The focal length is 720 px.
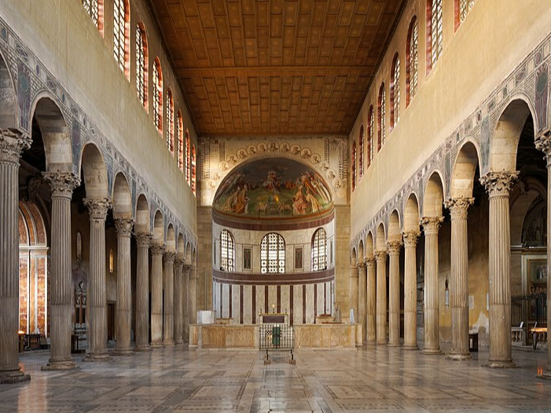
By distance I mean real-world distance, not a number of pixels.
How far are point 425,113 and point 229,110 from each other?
67.8ft

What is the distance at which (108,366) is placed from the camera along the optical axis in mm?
20656

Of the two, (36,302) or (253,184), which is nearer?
(36,302)

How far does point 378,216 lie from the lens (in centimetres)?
3756

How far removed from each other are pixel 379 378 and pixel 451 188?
8650 mm

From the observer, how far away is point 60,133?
19.3 metres

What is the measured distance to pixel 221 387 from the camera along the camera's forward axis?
14.4 m

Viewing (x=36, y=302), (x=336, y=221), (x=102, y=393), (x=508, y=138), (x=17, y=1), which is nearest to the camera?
(x=102, y=393)

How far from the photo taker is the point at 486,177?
19167 millimetres

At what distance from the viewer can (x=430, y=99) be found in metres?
25.9

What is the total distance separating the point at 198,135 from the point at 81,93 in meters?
30.4

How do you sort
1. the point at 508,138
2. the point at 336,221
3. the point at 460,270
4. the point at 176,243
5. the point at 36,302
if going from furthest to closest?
the point at 336,221
the point at 176,243
the point at 36,302
the point at 460,270
the point at 508,138

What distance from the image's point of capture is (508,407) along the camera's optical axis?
35.9 feet

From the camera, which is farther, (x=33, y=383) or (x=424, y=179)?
(x=424, y=179)

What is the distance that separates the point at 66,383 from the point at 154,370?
4.17m

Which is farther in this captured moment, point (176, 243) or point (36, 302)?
point (176, 243)

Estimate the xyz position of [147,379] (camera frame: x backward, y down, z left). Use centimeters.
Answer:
(-1624, 391, 289)

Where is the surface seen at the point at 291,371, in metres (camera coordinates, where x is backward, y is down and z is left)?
(-18.45, 4.24, -0.40)

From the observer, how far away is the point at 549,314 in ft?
50.4

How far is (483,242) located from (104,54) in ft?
68.5

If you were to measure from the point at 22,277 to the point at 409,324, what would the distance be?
17037 mm

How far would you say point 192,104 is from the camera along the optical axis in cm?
4394

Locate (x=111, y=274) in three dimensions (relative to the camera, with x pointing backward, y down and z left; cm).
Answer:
(-4232, 399, 965)
